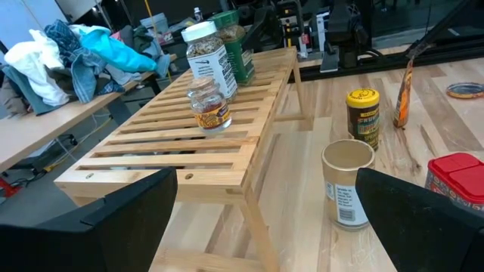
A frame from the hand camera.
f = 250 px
**How far is the yellow-lidded jar @ x=364, y=97 displaced sideways from the gripper fingers? I need it in centimetres. Return JSON. Positive means right.**
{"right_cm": 18.4}

**How far is the tan-lidded jar @ x=349, y=154 displaced sideways from the gripper fingers? I need it in centimetres. Return JSON. Use signs: + is right.**
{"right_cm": 12.5}

**Camera distance of the tan-lidded jar @ x=349, y=154? I need it in centimetres. Return JSON.**
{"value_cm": 31.5}

**Looking down the gripper's axis, how far ahead of the tips is the yellow-lidded jar @ x=364, y=97? I need it in centimetres. Return JSON.**
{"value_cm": 29.8}

